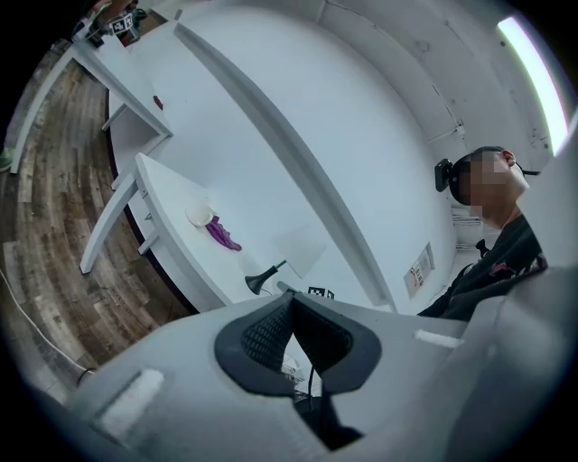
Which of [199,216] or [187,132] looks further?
[187,132]

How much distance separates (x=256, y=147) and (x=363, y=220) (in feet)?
3.069

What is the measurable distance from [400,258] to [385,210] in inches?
18.71

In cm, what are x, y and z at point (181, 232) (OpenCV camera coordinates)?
(-31.6, 1.4, 33.4)

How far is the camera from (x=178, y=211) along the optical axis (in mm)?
376

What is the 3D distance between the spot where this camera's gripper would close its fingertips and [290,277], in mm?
931

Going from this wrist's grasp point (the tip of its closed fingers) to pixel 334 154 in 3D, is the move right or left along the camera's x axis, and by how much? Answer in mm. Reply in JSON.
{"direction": "right", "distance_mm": 292}

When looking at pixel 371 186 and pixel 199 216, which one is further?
pixel 371 186

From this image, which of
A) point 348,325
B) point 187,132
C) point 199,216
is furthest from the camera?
point 187,132

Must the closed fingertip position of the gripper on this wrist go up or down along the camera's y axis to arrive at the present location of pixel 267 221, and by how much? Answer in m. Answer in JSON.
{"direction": "up", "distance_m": 0.096}

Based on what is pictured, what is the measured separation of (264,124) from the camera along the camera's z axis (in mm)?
895

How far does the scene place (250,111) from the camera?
0.869 meters

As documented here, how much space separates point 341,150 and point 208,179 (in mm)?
961

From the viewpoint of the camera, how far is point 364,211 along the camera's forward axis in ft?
2.978

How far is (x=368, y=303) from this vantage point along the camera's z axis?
114.5 centimetres

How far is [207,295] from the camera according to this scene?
0.872m

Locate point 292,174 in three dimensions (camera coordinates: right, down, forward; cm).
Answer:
(1.1, -38.3, 94.9)

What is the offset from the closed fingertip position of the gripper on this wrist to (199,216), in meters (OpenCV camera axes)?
(-0.324, -0.093, 0.312)

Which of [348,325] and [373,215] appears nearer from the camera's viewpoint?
[348,325]

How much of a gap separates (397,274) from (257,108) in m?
1.851

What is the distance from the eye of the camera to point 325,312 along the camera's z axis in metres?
0.076

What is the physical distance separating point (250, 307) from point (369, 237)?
3.409 feet

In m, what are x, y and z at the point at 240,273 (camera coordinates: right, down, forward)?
(-0.212, 0.197, 0.546)

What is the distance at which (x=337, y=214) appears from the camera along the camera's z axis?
3.277 feet

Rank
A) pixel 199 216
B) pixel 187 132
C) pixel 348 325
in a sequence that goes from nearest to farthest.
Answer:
pixel 348 325, pixel 199 216, pixel 187 132

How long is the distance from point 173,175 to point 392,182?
57.20 inches

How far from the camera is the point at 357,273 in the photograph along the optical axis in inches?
42.74
